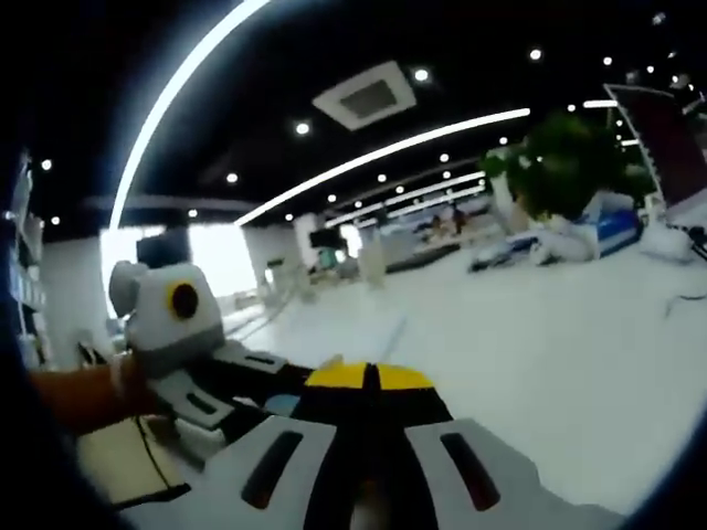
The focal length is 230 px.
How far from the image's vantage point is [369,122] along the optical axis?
2.900 metres

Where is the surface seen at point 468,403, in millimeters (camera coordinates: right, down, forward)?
(60, 86, 109)

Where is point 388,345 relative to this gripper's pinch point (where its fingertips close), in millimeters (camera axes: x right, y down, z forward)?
(12, 40, 115)

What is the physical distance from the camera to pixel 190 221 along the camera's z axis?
12.400ft

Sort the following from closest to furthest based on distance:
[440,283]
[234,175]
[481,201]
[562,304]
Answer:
[562,304] → [440,283] → [234,175] → [481,201]

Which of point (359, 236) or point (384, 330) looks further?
point (359, 236)

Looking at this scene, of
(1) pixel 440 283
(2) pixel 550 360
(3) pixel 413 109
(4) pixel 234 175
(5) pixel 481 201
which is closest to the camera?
(2) pixel 550 360

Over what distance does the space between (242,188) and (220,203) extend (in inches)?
23.80

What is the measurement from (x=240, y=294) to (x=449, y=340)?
190.08 inches

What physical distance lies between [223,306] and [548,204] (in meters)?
4.742

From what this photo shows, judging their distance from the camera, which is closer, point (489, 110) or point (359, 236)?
point (489, 110)

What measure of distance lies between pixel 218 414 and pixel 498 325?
232mm

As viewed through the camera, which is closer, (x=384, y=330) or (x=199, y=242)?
(x=384, y=330)

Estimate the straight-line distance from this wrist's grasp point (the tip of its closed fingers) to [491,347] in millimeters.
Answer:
99

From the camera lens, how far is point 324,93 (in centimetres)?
210.8

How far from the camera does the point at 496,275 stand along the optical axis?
39.3cm

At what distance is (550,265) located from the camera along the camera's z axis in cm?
31.1

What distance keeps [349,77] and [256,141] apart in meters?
1.645

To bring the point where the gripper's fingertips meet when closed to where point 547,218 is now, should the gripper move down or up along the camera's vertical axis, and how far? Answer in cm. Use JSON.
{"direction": "up", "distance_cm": 13.5}

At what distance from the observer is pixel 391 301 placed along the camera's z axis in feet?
1.499

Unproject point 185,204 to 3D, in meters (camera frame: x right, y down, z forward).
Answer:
(-3.455, -1.006, 3.395)

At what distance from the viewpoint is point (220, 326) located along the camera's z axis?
0.477 ft

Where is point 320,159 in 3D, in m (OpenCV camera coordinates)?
(-0.853, -1.820, 4.033)

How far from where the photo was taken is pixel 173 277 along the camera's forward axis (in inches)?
4.49

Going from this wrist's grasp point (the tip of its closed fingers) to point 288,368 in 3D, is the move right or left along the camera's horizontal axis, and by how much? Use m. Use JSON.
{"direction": "left", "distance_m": 0.062}

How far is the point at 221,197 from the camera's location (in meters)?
4.031

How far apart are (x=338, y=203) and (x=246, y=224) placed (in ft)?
7.701
